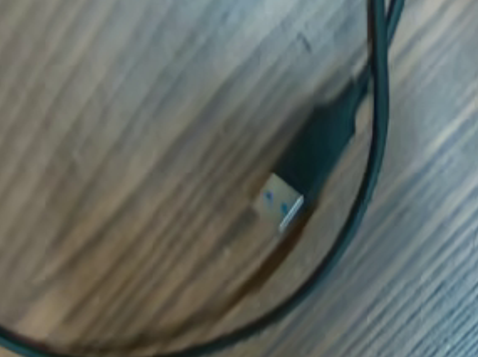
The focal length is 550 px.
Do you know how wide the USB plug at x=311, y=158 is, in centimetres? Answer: 1.5 centimetres
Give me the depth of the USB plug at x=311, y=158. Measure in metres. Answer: 0.167 metres
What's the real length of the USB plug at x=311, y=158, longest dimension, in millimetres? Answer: 51 millimetres
